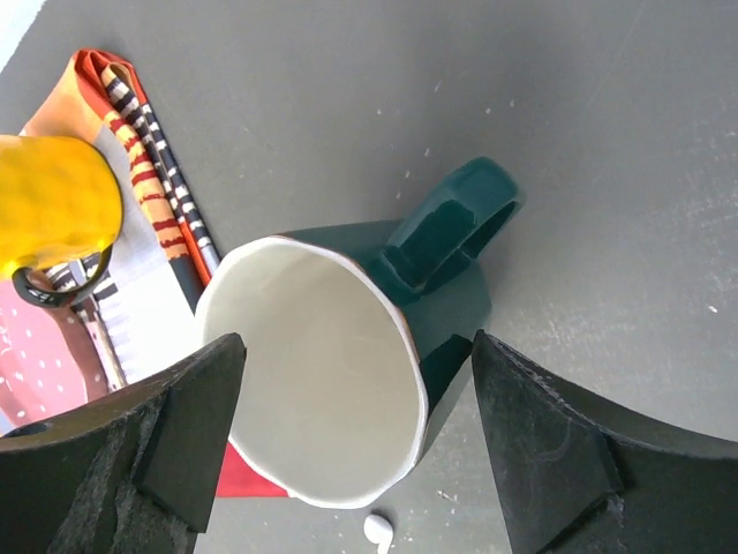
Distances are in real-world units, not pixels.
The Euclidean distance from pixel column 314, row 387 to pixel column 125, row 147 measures 0.212 m.
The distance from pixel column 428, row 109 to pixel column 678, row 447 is 0.176 m.
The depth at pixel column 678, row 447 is 0.062 m.
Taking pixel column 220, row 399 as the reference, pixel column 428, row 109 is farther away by 0.079 m.
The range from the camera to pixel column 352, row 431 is 0.161 m.
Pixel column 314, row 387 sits 0.174 m from the camera.
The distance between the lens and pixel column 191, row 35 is 0.253 m.
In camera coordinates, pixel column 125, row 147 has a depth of 0.282 m.
